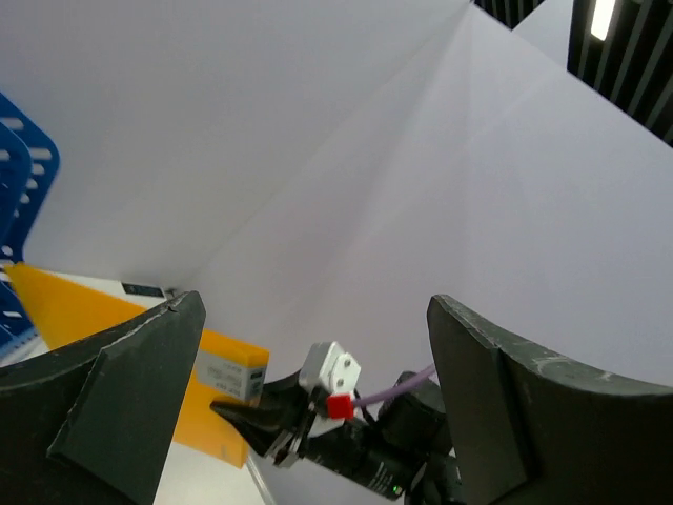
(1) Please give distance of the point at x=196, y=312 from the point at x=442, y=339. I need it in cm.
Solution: 8.4
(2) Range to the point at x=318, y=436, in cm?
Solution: 38.8
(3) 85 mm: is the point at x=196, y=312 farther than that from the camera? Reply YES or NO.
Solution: YES
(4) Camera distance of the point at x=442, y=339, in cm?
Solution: 13.3
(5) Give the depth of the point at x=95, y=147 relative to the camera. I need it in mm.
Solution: 659
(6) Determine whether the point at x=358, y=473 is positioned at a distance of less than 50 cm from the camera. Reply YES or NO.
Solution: YES
